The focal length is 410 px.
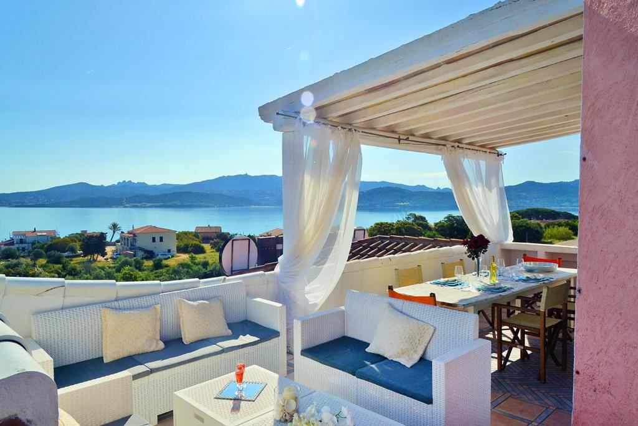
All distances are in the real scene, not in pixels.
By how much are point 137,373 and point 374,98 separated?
10.00ft

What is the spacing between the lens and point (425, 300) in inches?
136

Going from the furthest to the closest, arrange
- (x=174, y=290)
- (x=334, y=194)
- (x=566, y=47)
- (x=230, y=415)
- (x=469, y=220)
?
1. (x=469, y=220)
2. (x=334, y=194)
3. (x=174, y=290)
4. (x=566, y=47)
5. (x=230, y=415)

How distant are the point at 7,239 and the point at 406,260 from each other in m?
6.91

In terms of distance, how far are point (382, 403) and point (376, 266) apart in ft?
9.35

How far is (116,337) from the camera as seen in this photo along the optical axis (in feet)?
10.1

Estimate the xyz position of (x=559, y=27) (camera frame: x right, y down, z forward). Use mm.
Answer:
(1536, -1184, 2588)

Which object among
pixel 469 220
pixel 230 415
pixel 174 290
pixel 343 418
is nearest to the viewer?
pixel 343 418

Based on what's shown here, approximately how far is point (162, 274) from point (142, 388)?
500 centimetres

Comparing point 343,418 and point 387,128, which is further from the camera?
point 387,128

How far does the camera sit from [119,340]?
3.09 metres

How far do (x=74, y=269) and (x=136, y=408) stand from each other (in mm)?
5114

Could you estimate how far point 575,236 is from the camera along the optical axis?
11.6 meters

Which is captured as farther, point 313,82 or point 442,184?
point 442,184

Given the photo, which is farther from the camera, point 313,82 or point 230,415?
point 313,82

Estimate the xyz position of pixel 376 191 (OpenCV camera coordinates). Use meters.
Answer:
(2.23, -0.85, 15.85)

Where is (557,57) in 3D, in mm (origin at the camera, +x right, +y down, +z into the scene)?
(1783, -1162, 3027)

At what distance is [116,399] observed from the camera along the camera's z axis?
8.04 ft

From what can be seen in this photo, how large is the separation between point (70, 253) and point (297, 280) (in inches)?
214

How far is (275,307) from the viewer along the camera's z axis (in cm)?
382

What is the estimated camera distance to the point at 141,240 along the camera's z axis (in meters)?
8.92

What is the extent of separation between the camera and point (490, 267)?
4.54 m

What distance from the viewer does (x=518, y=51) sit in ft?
9.30
